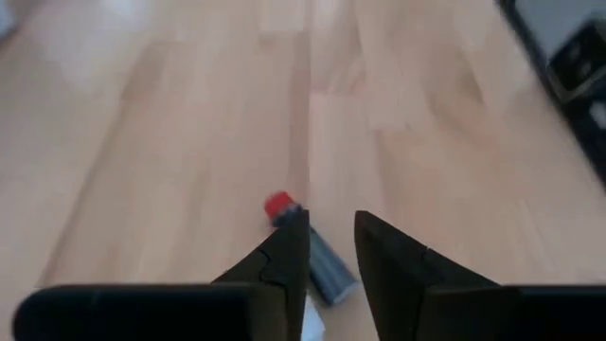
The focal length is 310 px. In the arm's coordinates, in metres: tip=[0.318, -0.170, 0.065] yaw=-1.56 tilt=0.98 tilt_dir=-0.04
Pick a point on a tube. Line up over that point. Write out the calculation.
Tube: pixel (317, 260)
Spot straight below the gripper: (317, 275)
Gap right in the image ≈ 0.000 m
Gap up in the image ≈ 0.007 m
Image right, in the arm's axes = (cos(yaw), sin(yaw)) = (cos(-1.56), sin(-1.56)) = (0.011, -1.000)
Image up, in the arm's axes = (-sin(yaw), cos(yaw)) = (1.000, 0.011)
Move = gap right * image right + gap up * image up = 0.000 * (0.011, -1.000) + 0.007 * (1.000, 0.011) = (0.007, 0.000) m
Target = tip + move = (0.318, -0.170) + (0.007, 0.000) = (0.325, -0.170) m
Length of the move = sqrt(0.007^2 + 0.000^2) = 0.007 m
Lined up to begin with (within 0.02 m)? 0.007 < 0.02, so yes
